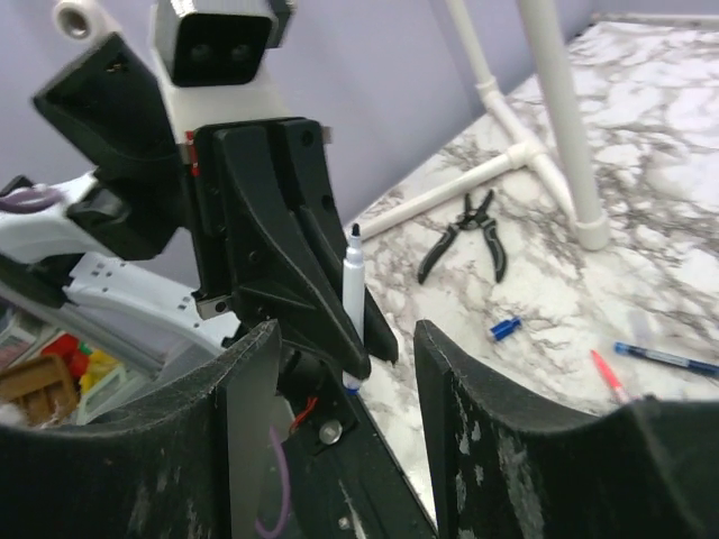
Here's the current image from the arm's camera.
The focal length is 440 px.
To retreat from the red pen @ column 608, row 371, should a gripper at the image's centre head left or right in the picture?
Left

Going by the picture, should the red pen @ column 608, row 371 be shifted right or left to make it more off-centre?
Right

